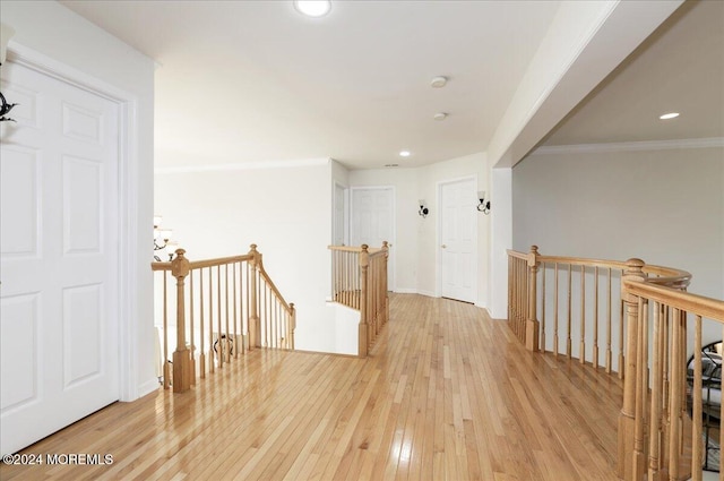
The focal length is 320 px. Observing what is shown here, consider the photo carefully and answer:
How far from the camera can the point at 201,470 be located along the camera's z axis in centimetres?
153

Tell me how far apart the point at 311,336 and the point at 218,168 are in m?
3.48

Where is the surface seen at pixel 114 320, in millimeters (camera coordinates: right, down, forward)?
(-1666, 541, 2125)

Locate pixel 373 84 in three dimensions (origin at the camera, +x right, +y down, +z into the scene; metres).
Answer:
(0.10, -1.33, 2.68)

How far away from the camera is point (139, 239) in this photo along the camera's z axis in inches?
87.5

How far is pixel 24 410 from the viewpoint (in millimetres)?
1676

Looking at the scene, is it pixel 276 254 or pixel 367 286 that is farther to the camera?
pixel 276 254

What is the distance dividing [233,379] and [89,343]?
976mm

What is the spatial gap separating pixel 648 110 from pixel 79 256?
16.6ft

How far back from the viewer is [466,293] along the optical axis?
210 inches

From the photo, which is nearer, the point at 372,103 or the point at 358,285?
the point at 372,103

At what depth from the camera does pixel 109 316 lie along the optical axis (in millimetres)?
2111

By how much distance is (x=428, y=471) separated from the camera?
60.8 inches

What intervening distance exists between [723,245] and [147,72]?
682 centimetres

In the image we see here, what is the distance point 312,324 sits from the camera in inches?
210

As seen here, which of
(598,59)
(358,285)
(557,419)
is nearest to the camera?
(598,59)

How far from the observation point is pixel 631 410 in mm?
1496

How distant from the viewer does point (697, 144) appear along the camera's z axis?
171 inches

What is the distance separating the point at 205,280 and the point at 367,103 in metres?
4.48

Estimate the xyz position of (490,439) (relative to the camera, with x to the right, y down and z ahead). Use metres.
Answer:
(0.73, 1.13, 1.79)

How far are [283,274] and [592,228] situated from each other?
4.92m

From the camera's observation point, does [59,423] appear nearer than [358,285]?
Yes

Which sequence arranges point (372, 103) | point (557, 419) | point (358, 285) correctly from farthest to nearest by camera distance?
point (358, 285), point (372, 103), point (557, 419)
